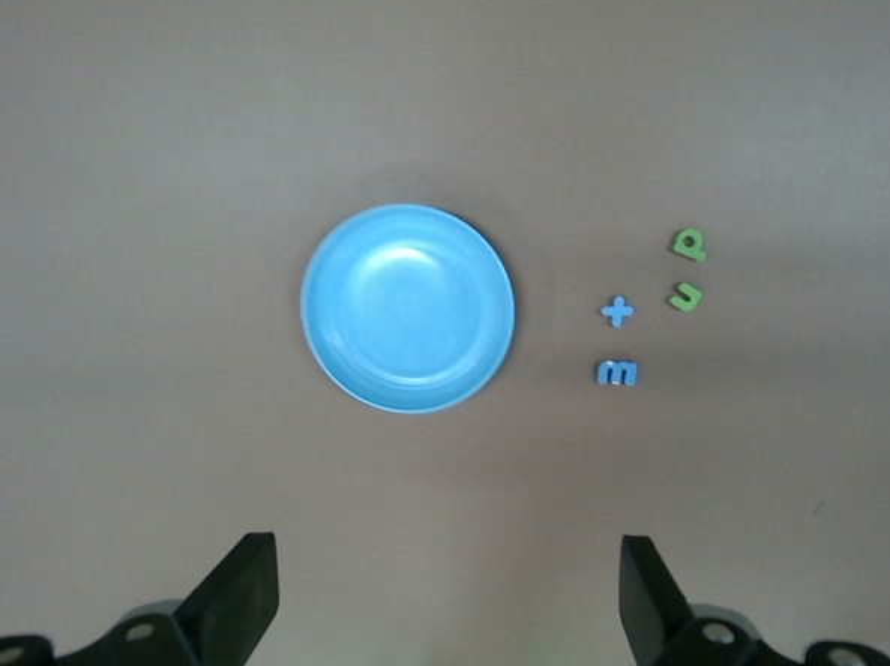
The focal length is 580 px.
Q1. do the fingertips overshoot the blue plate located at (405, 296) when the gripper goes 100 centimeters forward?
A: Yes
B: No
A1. A

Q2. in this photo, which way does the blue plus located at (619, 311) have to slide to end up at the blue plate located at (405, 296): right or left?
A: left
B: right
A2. A

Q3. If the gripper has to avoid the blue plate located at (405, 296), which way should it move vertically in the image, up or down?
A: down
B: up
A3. A

